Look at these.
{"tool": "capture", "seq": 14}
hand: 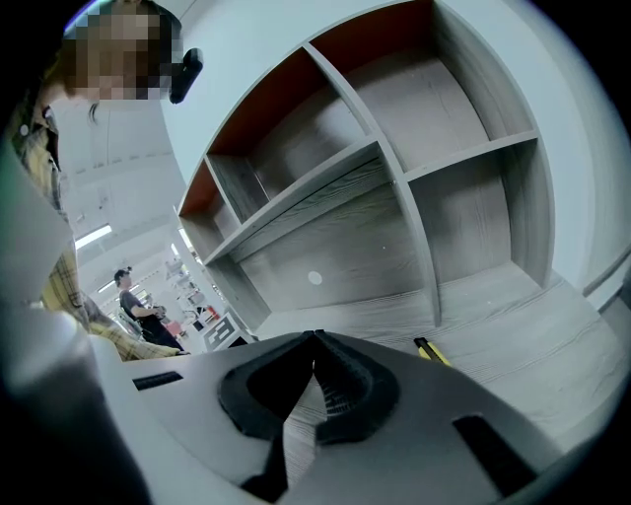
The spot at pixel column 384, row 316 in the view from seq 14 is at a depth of 33.5 centimetres.
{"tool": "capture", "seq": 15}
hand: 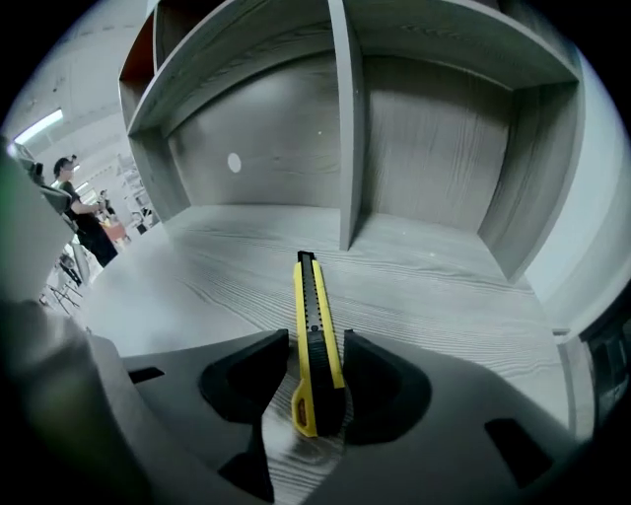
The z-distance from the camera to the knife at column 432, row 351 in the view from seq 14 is 18.5 centimetres.
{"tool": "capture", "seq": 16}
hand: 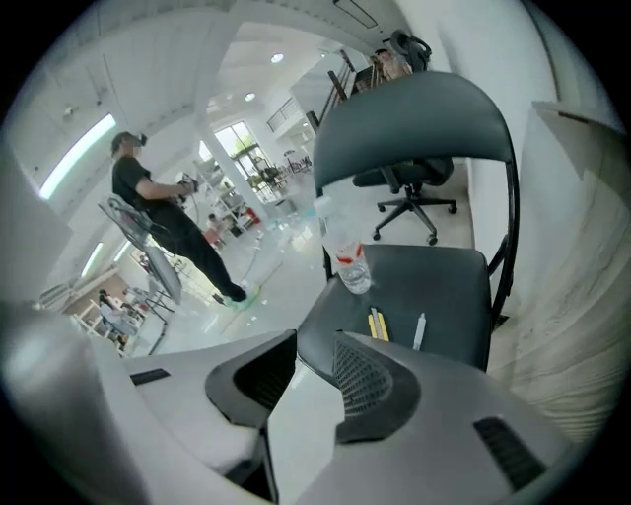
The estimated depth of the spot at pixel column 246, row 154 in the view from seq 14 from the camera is 36.1 centimetres.
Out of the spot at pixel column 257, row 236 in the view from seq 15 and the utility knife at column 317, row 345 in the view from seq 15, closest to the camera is the utility knife at column 317, row 345 in the view from seq 15.
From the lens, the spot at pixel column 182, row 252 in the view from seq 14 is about 301.5 centimetres away.
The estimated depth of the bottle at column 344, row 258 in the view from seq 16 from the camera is 27.3 centimetres.
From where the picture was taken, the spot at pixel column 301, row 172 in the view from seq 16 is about 413.4 centimetres away.
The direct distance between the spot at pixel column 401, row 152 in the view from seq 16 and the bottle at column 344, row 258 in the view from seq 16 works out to 24.6 centimetres.
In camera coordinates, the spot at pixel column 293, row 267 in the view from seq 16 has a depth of 136.7 centimetres.
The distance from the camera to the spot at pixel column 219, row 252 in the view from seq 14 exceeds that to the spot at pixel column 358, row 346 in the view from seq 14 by 33.2 centimetres.
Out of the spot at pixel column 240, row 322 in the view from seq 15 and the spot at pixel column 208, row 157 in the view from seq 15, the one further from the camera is the spot at pixel column 208, row 157 in the view from seq 15.
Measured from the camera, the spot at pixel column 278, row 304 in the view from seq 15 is 13.6 centimetres away.
